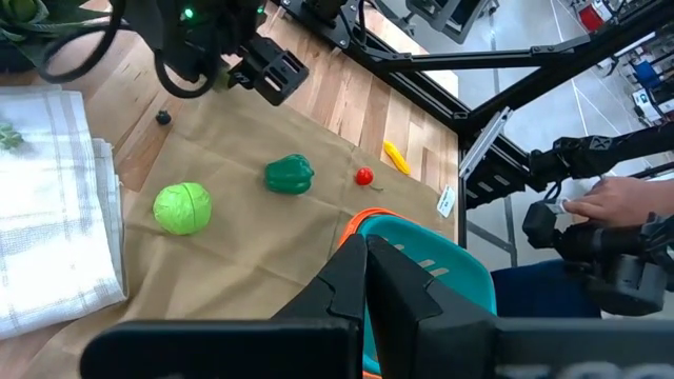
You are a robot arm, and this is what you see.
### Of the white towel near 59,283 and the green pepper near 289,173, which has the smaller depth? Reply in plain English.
Comparing the white towel near 59,283 and the green pepper near 289,173, the smaller distance from the camera belongs to the white towel.

